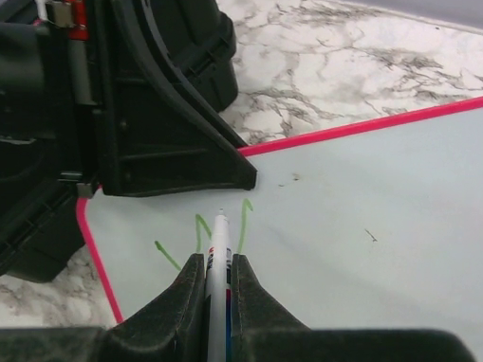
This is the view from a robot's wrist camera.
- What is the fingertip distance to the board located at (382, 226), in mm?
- 121 millimetres
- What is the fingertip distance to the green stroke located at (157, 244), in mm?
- 103 millimetres
